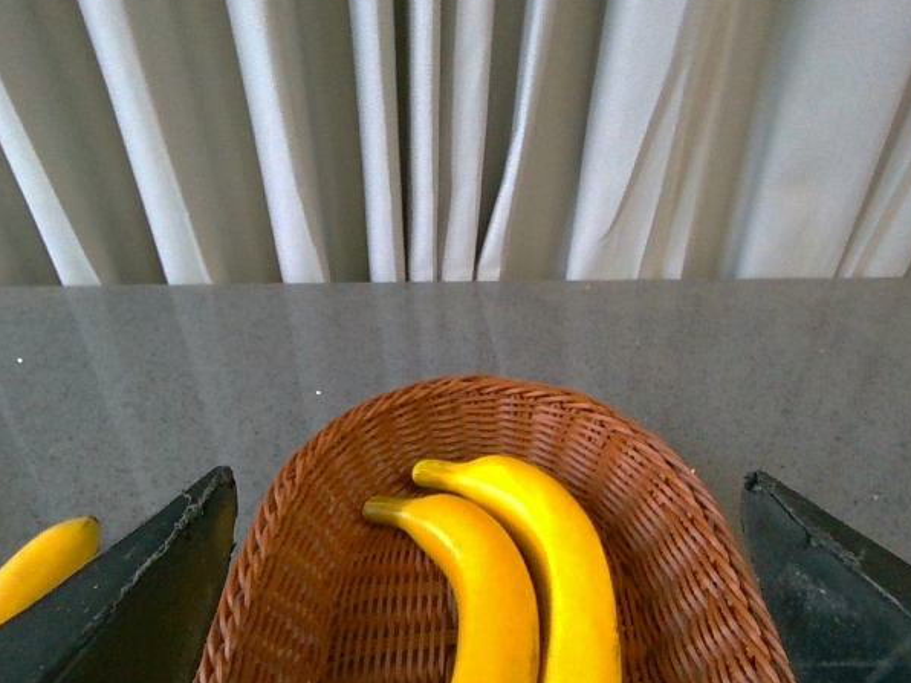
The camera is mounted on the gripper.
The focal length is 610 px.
Q1. I'm trying to aim at the basket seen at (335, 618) — tell me the sideways and up/down shift. In inches, please.
A1. left: 2.5, down: 8.4

Q2. if the hand moves 3 in straight ahead, does it still fall short of the basket
True or false?
A2. true

